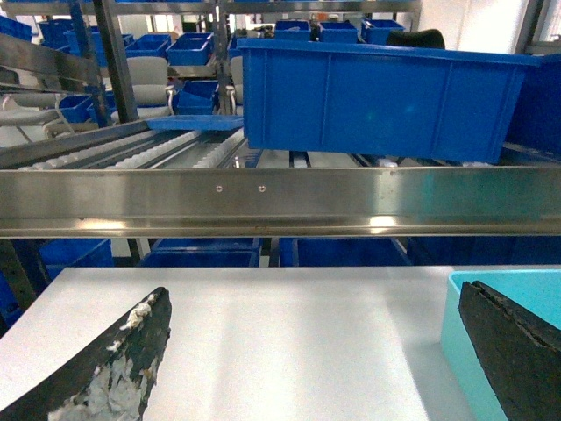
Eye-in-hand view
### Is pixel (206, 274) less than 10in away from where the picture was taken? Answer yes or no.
no

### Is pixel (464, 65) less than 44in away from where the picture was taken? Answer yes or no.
yes

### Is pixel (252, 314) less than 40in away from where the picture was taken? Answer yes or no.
yes

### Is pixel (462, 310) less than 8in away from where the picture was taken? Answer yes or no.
yes

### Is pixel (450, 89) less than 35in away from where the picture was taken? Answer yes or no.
yes

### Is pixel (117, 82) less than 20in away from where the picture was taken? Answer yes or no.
no

